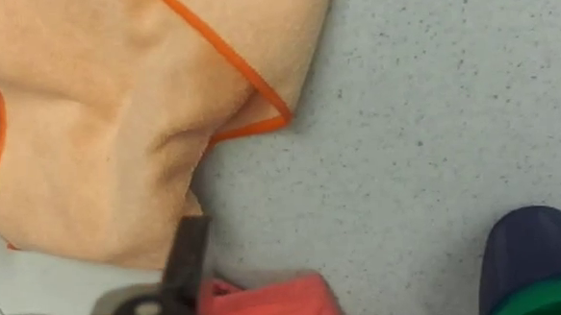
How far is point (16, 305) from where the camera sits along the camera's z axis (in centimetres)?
45.4

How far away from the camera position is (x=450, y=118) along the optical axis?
0.36 m

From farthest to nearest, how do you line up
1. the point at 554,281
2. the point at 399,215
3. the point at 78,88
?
the point at 399,215 > the point at 78,88 > the point at 554,281

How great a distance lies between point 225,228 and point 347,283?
7.9cm

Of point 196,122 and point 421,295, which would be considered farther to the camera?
point 421,295

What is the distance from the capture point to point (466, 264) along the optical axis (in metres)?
0.40

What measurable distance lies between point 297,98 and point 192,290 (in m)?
0.22

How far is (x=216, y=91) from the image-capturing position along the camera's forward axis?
344mm

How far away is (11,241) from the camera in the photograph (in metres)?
0.40

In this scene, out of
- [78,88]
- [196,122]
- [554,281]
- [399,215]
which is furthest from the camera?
[399,215]

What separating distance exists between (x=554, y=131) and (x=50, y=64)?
0.26 meters

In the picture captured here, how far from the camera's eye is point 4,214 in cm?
39.3

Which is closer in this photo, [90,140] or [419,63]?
[419,63]

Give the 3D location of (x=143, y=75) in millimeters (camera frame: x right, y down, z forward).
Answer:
(-70, -42, 358)

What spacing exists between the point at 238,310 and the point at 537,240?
0.523ft

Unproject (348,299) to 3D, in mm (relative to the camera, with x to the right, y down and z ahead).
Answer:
(40, 84, 420)

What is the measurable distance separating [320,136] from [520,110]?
10.1cm

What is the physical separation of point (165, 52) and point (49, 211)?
114 mm

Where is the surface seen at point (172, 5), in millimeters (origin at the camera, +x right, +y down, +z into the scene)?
(-52, -74, 341)

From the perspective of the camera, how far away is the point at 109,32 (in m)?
0.35

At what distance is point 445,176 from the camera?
379 mm

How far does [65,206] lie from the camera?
383 millimetres

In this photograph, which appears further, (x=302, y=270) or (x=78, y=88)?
(x=302, y=270)
